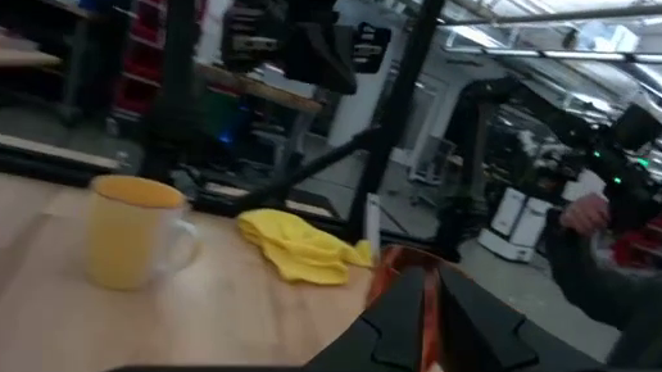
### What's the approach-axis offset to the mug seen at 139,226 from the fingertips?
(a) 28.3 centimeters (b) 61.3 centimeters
(a)

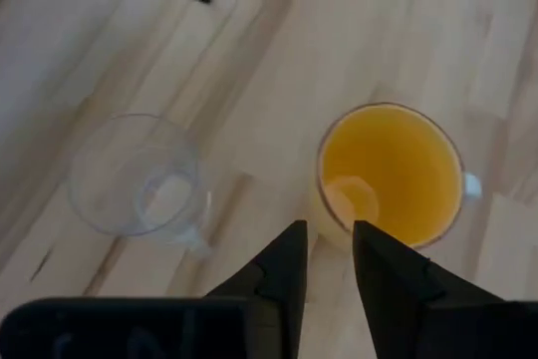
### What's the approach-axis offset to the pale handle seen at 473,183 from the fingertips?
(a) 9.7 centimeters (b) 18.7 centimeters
(b)

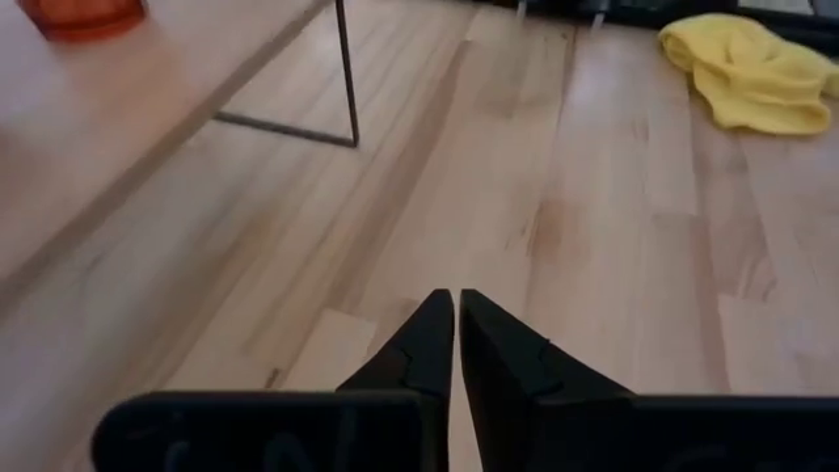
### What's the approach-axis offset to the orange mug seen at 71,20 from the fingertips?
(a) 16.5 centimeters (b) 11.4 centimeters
(a)

